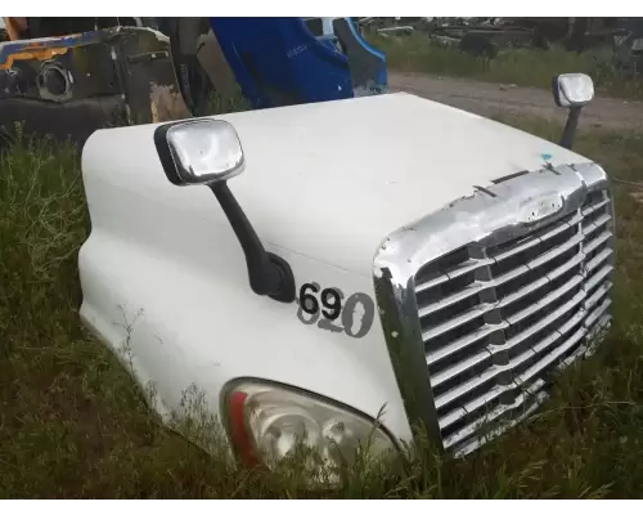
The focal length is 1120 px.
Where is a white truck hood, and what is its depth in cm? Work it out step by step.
Pixel: (326, 170)
Opposite edges: (86, 189), (584, 159)
Size in pixels = √((584 - 86)² + (189 - 159)²) = 499 px
Actual size ≈ 196.6 cm
Distance from the camera = focal length · actual size / size in pixels = 1120 · 196.6 / 499 = 441.3 cm
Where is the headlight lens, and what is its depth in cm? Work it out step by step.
Pixel: (297, 425)
Opposite edges: (226, 411), (394, 443)
Size in pixels = √((394 - 226)² + (443 - 411)²) = 171 px
Actual size ≈ 59.3 cm
Distance from the camera = focal length · actual size / size in pixels = 1120 · 59.3 / 171 = 388.4 cm
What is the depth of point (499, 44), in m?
4.92
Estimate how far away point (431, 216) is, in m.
3.88
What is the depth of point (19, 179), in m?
5.00
